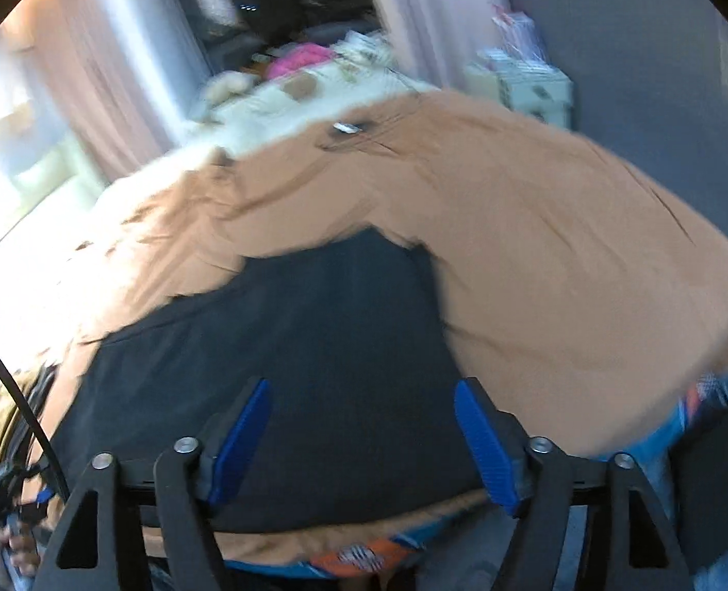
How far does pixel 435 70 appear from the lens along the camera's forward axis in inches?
54.35

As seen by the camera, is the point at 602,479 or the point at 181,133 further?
the point at 181,133

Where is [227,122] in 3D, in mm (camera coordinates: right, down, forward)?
(-751, -947, 1477)

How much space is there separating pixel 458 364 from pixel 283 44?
2.344 metres

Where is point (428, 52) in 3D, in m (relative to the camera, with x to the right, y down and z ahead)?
(0.332, -1.264, 1.309)

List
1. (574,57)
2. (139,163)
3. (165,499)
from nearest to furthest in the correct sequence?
(165,499), (574,57), (139,163)

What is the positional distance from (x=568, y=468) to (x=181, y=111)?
6.949 feet

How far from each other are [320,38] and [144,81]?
1.041 meters

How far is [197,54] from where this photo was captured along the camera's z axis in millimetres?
1727

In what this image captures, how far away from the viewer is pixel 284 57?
58.46 inches

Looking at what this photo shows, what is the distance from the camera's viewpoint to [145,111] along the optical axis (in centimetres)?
129.0

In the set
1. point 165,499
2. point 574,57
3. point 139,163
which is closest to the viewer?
point 165,499

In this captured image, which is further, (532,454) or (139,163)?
(139,163)

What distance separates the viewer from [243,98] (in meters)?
1.417

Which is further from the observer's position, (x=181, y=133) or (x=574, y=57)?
(x=181, y=133)

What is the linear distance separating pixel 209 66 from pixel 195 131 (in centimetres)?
98.4

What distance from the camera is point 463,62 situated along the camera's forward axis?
1353mm

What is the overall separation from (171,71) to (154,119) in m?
0.389

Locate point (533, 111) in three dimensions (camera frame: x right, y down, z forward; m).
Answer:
(0.821, -0.895, 1.225)

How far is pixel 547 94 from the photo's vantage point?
1158 millimetres

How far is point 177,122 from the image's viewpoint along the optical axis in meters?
1.421

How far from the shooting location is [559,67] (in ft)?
3.531

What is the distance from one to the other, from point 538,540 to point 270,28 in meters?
2.207
